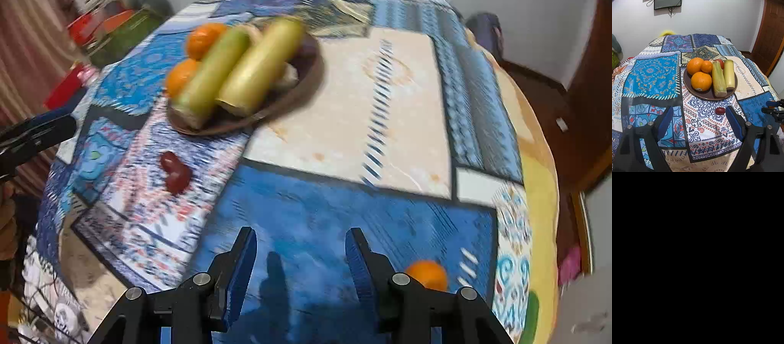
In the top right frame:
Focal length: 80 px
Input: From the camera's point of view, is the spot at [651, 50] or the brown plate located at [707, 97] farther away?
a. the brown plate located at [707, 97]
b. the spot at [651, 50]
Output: b
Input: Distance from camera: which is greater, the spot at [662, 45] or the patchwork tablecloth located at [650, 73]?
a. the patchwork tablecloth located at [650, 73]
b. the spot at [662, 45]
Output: b
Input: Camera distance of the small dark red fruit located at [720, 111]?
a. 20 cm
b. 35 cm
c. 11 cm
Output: a
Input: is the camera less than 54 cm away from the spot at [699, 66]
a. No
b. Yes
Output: b
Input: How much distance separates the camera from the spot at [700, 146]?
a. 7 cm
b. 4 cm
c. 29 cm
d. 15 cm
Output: d
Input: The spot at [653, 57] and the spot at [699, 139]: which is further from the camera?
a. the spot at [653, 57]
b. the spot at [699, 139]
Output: a
